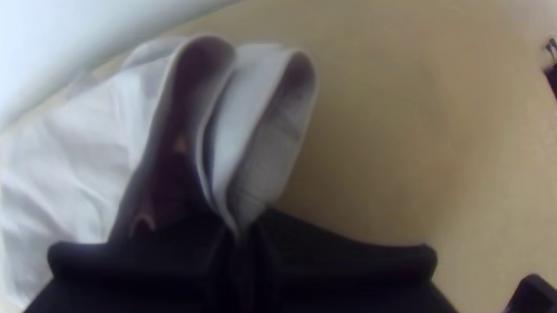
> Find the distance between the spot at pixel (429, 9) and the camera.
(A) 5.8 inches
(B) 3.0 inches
A
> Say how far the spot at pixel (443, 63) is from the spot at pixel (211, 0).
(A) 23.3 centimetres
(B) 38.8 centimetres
B
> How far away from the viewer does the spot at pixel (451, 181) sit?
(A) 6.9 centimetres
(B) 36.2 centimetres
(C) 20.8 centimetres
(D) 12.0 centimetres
D
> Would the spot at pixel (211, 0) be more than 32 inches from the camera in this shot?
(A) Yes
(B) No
B
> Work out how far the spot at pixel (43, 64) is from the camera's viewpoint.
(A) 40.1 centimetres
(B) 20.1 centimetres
A
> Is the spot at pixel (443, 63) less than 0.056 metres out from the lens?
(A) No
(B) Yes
A
